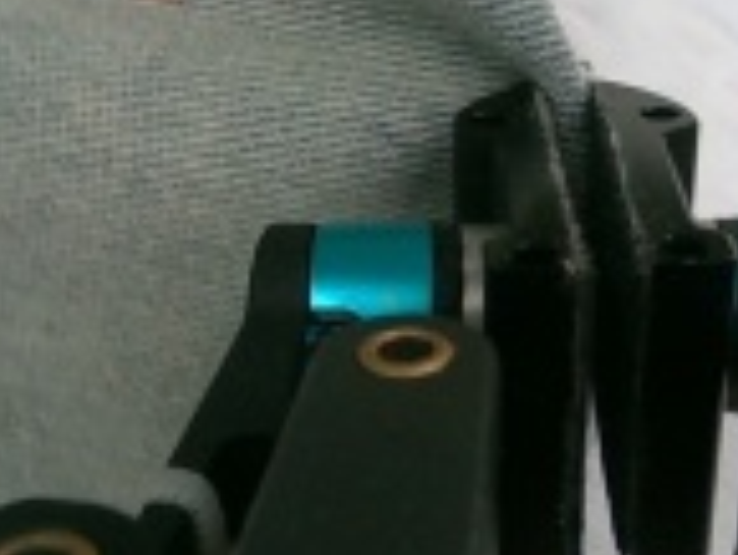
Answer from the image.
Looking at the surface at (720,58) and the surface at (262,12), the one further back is the surface at (720,58).
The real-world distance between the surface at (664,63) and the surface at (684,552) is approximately 9.5 centimetres.
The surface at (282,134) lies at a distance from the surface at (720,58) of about 7.6 centimetres.
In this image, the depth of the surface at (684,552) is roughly 9.3 centimetres.
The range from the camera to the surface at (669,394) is 8.7 centimetres.
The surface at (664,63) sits 16.7 centimetres from the camera.
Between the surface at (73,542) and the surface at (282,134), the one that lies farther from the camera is the surface at (282,134).
